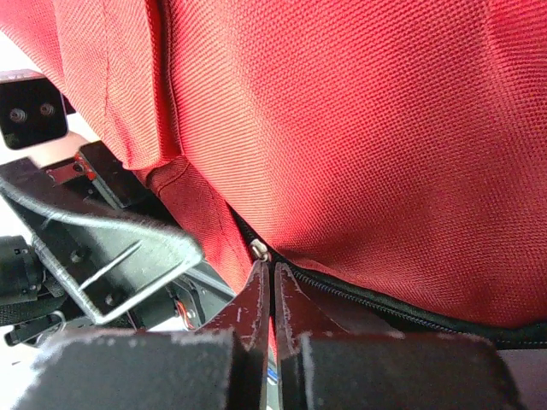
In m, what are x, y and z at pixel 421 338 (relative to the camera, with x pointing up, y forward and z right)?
(-0.015, 0.038, 0.017)

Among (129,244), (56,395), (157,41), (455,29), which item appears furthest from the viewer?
(129,244)

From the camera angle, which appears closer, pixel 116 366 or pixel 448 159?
pixel 116 366

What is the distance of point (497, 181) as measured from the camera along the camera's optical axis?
0.096 meters

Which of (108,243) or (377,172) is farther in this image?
(108,243)

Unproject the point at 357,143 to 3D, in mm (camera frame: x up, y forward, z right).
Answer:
(20, 102, 25)

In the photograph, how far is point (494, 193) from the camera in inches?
3.87

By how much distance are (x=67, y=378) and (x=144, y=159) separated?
0.117 m

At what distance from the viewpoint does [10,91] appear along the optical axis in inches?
7.70

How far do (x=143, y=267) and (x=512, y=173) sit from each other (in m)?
0.158

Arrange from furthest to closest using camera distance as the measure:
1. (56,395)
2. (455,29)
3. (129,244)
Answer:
1. (129,244)
2. (455,29)
3. (56,395)

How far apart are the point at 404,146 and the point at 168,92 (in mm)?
83

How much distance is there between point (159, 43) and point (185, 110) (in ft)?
0.079

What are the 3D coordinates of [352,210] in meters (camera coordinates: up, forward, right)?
(-0.001, 0.118, 0.027)

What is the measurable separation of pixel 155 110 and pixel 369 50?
3.05 inches

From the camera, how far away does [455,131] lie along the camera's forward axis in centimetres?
9.2

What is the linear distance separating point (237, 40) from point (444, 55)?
54 millimetres

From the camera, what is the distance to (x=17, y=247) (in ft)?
0.767

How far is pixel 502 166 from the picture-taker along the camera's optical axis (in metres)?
0.093

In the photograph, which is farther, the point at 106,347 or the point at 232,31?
the point at 232,31

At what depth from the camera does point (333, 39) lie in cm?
8.7

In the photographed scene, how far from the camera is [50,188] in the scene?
173 millimetres

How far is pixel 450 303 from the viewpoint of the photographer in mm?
122
